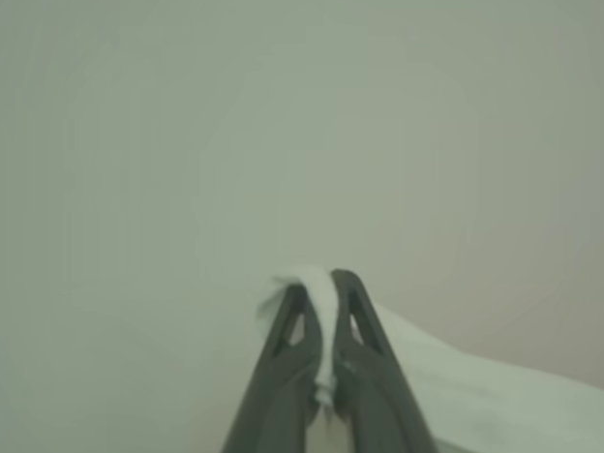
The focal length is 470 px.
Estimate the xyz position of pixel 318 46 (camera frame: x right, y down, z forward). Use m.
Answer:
(0.009, -0.098, 0.268)

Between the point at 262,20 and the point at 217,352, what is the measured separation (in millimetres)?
175

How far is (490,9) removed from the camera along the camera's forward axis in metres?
0.283

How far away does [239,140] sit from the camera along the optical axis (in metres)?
0.258

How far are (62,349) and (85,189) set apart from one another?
66 mm

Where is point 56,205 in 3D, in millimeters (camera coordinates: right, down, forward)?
(-96, -8, 185)

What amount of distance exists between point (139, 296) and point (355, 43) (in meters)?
0.182

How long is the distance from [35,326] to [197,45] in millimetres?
161

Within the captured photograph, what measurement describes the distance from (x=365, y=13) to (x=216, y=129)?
106mm

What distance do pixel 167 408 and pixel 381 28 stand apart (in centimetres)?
22.9

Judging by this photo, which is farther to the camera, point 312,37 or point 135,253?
point 312,37

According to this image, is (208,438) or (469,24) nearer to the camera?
(208,438)

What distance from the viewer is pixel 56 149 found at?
0.200m

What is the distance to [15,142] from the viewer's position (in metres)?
0.194

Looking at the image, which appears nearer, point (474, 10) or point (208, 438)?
point (208, 438)

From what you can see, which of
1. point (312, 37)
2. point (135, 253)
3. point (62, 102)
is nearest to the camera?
point (135, 253)

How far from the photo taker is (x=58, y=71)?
0.743 ft

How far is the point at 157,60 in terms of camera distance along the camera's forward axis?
0.251 m

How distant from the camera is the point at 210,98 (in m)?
0.254

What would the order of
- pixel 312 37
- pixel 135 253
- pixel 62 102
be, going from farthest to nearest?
pixel 312 37 > pixel 62 102 > pixel 135 253

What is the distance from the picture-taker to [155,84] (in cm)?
24.8

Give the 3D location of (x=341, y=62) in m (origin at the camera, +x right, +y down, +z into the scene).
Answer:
(0.022, -0.092, 0.273)

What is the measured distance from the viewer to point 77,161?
0.658 feet
